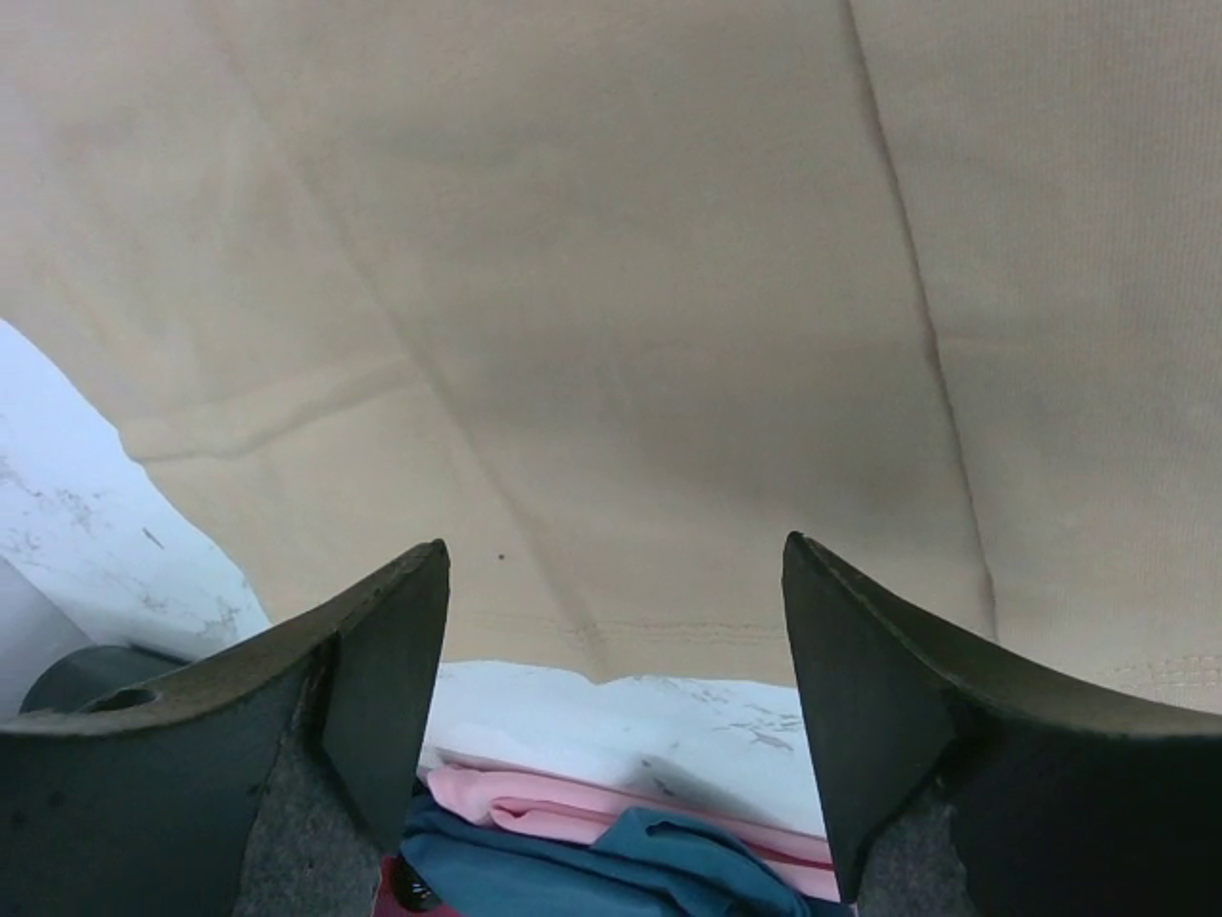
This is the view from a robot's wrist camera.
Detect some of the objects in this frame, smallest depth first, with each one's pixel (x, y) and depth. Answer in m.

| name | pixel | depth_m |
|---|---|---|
| beige cloth | [608, 304] | 0.151 |
| blue folded cloth | [648, 862] | 0.280 |
| pink folded cloth | [533, 805] | 0.316 |

